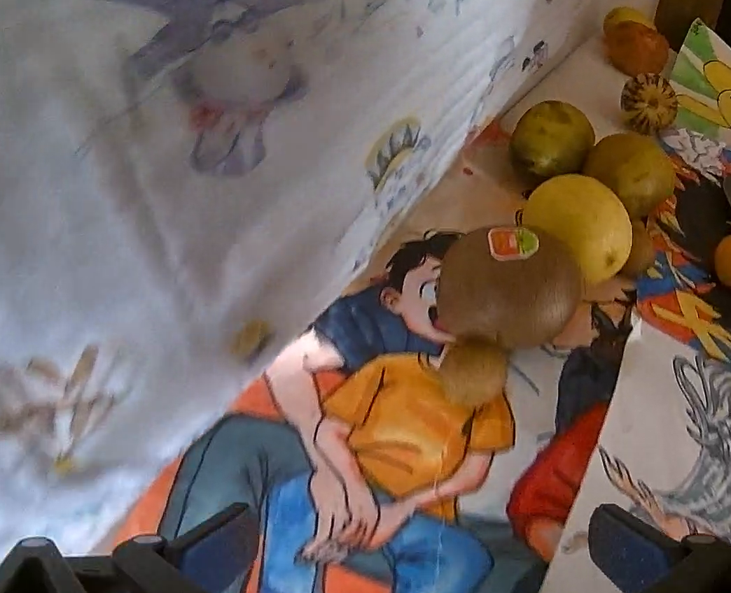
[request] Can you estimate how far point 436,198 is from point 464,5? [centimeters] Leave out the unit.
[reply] 13.5
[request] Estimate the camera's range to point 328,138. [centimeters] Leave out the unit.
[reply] 14.1
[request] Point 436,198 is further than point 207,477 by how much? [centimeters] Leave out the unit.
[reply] 11.1
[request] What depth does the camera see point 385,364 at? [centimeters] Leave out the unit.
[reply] 22.2
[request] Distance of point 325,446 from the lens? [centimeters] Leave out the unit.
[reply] 19.5
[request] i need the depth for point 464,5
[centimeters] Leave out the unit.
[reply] 16.9
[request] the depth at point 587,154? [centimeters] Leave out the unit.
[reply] 28.4
